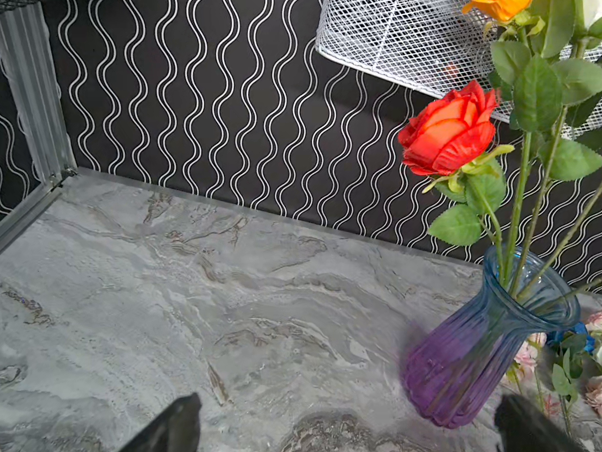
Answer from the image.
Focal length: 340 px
[request] What's the range from the camera to the spot at pixel (109, 108)?
a. 29.1 centimeters
b. 60.3 centimeters
c. 125.0 centimeters
d. 259.2 centimeters
[reply] b
[request] what's the real distance the spot at pixel (109, 108) to the spot at pixel (24, 153)
a. 7.1 centimeters
b. 3.6 centimeters
c. 14.1 centimeters
[reply] c
[request] Distance from camera: which is greater, the spot at pixel (7, 314) or the spot at pixel (24, 153)?
a. the spot at pixel (7, 314)
b. the spot at pixel (24, 153)
[reply] b
[request] Find the distance between the spot at pixel (235, 428) and the camera.
a. 72.4 centimeters
b. 37.7 centimeters
[reply] b
[request] So is the spot at pixel (477, 348) further from the camera than 20 centimeters, would you say?
a. No
b. Yes
[reply] b
[request] The spot at pixel (73, 353) closer than 26 centimeters to the lens?
a. No
b. Yes
[reply] a
[request] If I'm looking through this camera, how far away is the spot at pixel (91, 42)?
a. 37.4 centimeters
b. 55.1 centimeters
[reply] b
[request] What's the length of the vector from the spot at pixel (91, 42) to the spot at pixel (73, 353)?
a. 19.1 centimeters
b. 88.9 centimeters
c. 41.2 centimeters
d. 8.8 centimeters
[reply] c
